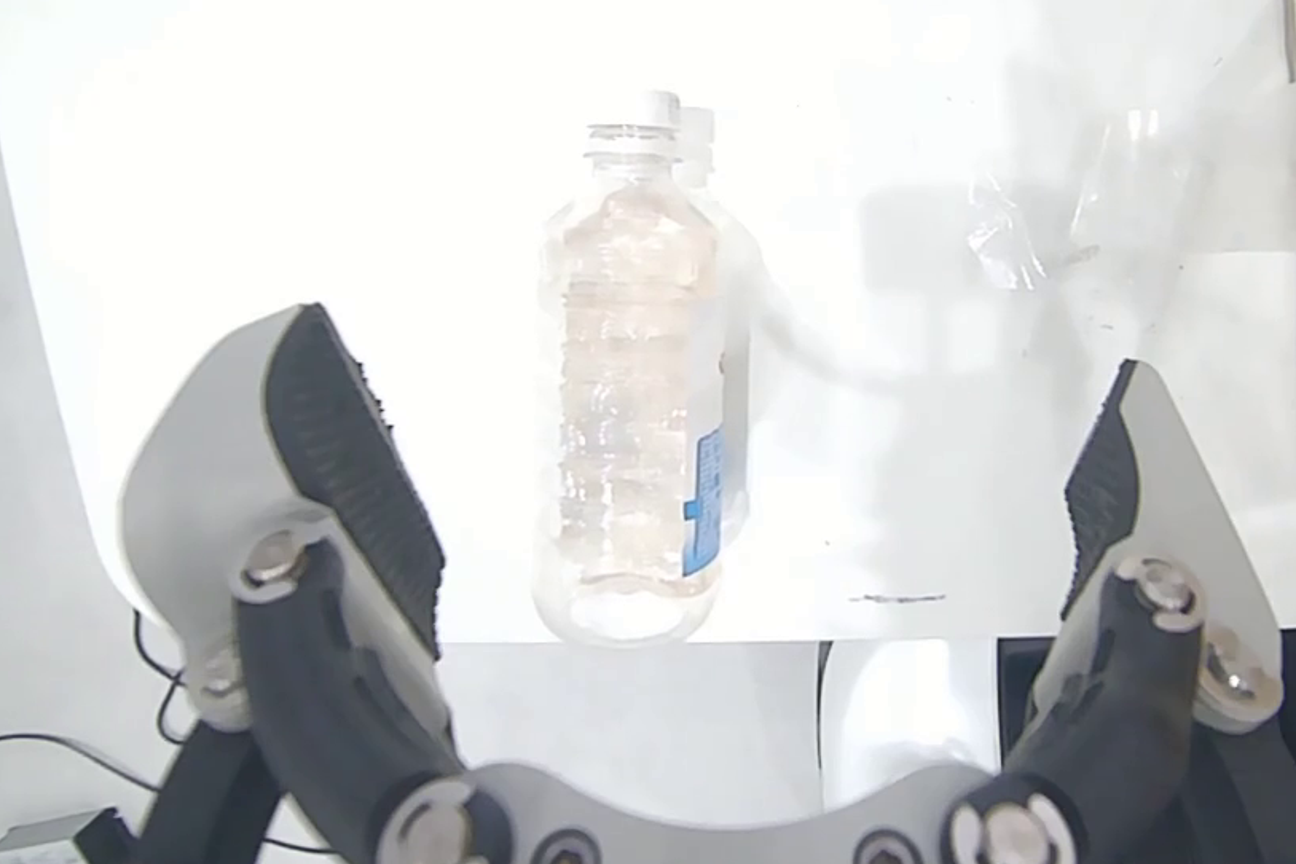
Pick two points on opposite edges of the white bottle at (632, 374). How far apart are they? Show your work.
True size ~ 17.6 cm
Endpoints: (626, 643), (639, 98)
Apparent size = sqrt((639 - 626)**2 + (643 - 98)**2) = 545 px
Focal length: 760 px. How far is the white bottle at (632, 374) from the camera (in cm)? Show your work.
Depth = focal length * true size / apparent size = 760 * 17.6 / 545 = 24.5 cm
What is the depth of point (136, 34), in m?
0.294
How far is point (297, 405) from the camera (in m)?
0.099
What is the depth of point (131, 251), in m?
0.312
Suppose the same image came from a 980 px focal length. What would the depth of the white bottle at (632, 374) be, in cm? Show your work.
Depth = focal length * true size / apparent size = 980 * 17.6 / 545 = 31.6 cm
